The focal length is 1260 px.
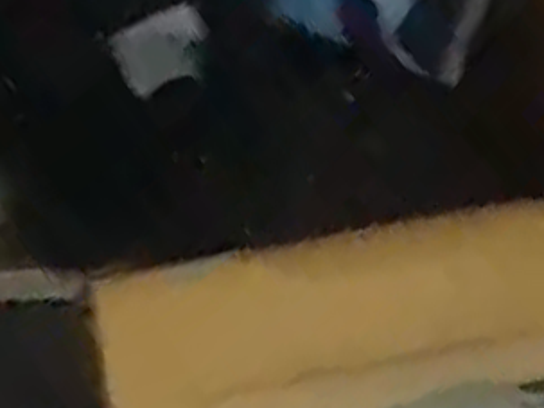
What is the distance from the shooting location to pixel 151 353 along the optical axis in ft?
3.293

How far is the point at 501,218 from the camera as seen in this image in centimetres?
111.3

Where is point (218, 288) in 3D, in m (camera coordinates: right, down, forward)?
(-0.043, 0.068, 1.020)

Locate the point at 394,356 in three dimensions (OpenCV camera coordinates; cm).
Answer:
(10.3, 13.0, 106.2)

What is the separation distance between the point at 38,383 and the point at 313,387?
0.224m

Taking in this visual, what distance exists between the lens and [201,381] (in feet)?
3.339

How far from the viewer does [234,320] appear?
1.022 meters

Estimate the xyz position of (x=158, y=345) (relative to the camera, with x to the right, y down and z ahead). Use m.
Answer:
(-0.089, 0.113, 1.006)

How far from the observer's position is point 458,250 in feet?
3.552

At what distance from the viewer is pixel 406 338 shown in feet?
3.490

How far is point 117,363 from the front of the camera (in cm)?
98.1

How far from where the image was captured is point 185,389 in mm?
1012

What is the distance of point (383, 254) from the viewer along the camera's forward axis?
106.5cm
